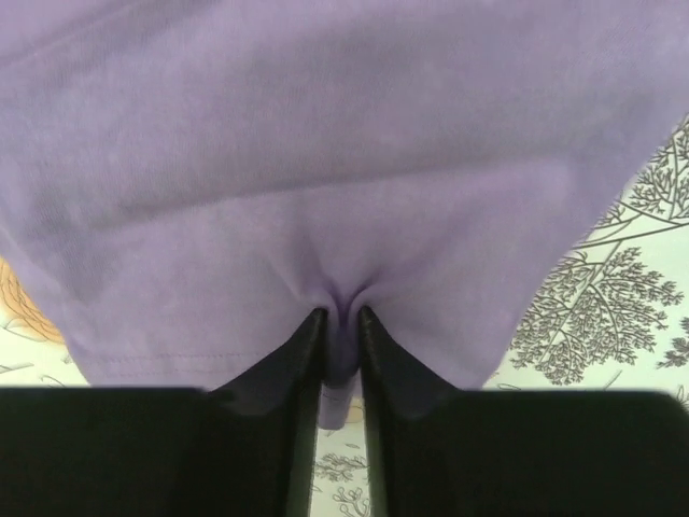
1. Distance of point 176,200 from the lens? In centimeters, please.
13 cm
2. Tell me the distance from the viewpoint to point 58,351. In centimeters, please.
16 cm
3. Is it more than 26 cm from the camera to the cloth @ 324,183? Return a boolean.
false
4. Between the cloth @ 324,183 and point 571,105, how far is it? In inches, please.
3 in
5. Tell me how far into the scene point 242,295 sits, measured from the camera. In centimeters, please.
14 cm
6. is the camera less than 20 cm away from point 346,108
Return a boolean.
true
